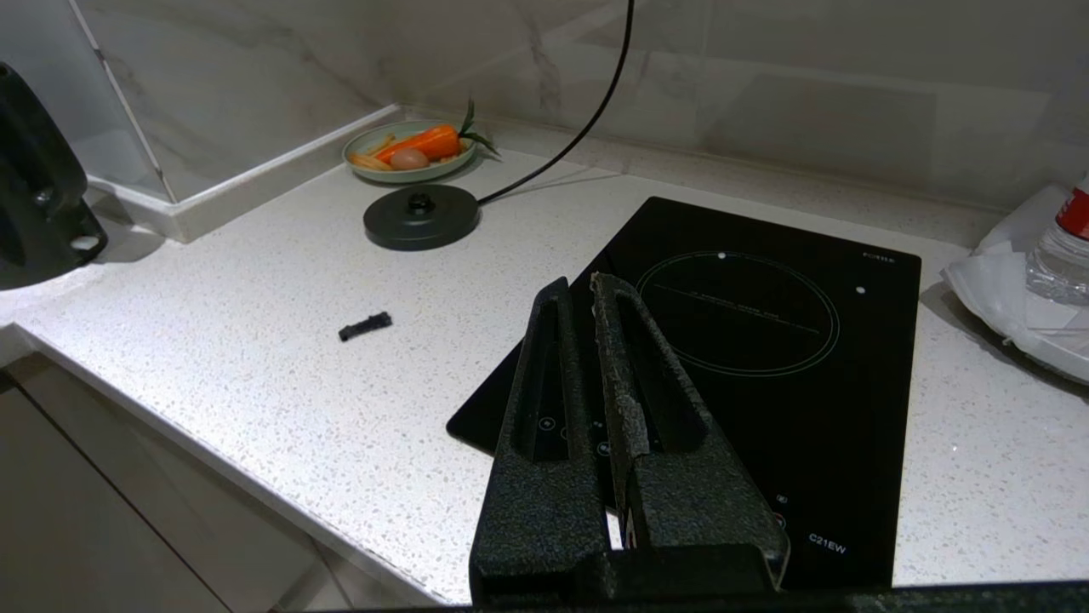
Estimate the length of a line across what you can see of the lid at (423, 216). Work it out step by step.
Real span ≈ 13.8 cm
Edges: (364, 224), (478, 210)
Span in pixels = √((478 - 364)² + (224 - 210)²) = 115 px
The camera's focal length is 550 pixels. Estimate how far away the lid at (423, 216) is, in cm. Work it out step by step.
Distance = focal length · real span / span in pixels = 550 · 13.8 / 115 = 66.0 cm
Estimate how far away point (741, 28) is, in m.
0.601
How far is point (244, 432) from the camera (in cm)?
43.8
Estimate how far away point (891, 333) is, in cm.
49.0
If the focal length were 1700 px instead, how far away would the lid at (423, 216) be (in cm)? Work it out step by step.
Distance = focal length · real span / span in pixels = 1700 · 13.8 / 115 = 204.0 cm
